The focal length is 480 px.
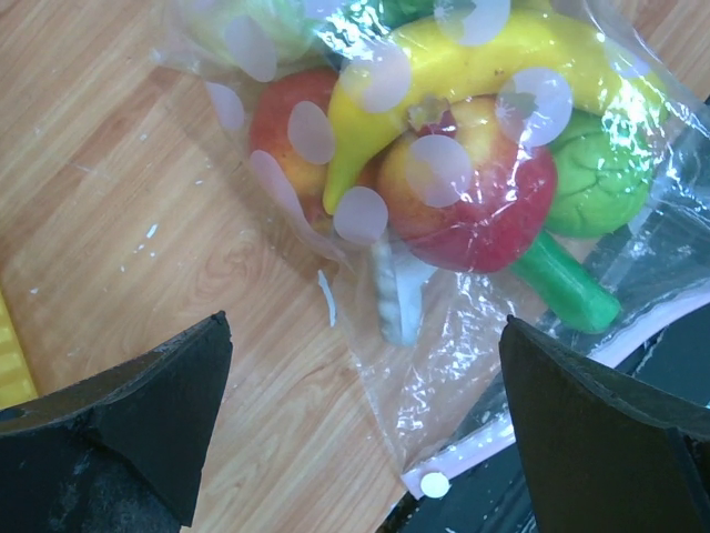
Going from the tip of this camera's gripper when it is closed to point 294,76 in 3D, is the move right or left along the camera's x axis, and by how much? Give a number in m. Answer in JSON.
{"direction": "left", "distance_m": 0.028}

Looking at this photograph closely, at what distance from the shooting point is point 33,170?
271mm

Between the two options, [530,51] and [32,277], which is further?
[32,277]

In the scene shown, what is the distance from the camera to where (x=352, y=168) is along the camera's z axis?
19.5 centimetres

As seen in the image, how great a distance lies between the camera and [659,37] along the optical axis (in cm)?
31.7

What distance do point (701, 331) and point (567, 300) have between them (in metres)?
0.134

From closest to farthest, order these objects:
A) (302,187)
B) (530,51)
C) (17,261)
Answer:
(530,51) → (302,187) → (17,261)

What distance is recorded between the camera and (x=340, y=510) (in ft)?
0.911

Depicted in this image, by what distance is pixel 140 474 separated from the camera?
0.090 metres

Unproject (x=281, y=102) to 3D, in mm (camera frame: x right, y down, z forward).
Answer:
(-31, -69, 202)

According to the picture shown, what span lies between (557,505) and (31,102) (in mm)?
317

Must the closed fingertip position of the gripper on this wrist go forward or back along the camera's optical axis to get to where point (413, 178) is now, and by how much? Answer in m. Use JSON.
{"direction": "forward", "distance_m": 0.033}

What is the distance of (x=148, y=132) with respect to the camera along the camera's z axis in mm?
278

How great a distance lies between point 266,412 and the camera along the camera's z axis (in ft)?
0.907

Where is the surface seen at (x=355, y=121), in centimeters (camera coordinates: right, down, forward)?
(0.0, -5.5, 18.3)

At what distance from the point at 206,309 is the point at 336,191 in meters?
0.121

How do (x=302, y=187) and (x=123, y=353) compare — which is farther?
(x=123, y=353)

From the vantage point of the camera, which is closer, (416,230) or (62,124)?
(416,230)

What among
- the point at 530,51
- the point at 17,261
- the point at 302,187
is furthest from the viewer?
the point at 17,261

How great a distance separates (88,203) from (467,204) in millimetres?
214

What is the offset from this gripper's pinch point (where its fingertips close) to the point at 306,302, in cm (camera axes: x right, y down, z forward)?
(-3.2, 0.2, 13.3)

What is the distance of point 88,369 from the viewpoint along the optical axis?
268 mm

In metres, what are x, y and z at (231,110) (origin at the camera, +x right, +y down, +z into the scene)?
(-0.058, -0.074, 0.229)

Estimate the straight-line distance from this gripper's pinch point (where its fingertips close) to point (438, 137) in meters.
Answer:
0.077

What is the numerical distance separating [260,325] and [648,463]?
231 millimetres

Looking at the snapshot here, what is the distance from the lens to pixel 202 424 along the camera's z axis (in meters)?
0.124

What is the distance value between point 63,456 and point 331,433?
225 mm
